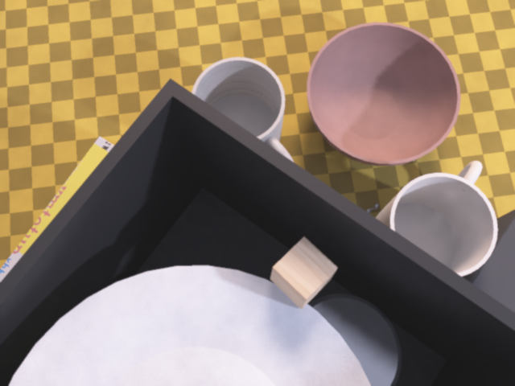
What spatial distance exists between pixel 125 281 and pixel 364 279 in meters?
0.191

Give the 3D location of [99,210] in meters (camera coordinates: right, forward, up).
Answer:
(-0.102, 0.370, -0.011)

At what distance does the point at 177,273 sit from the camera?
38.9 cm

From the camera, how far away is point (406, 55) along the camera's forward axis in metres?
0.578

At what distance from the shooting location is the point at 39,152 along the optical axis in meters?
0.582

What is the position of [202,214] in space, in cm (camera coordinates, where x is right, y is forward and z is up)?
(-5.4, 56.4, -2.1)

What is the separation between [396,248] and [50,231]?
0.204 metres

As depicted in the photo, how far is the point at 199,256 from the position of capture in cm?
55.3

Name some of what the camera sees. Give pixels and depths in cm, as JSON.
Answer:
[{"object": "bowl", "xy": [383, 94], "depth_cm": 59.6}]

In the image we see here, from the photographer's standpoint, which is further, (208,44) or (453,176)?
(208,44)

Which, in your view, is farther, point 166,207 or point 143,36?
point 143,36

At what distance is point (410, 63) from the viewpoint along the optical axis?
58.1 centimetres

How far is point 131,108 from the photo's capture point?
595 millimetres

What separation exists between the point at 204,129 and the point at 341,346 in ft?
0.556

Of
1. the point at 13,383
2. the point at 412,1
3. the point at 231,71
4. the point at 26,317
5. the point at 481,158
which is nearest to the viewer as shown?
the point at 13,383

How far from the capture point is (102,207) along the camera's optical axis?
0.373 m

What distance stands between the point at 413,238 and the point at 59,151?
36.3 cm

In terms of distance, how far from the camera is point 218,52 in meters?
0.612
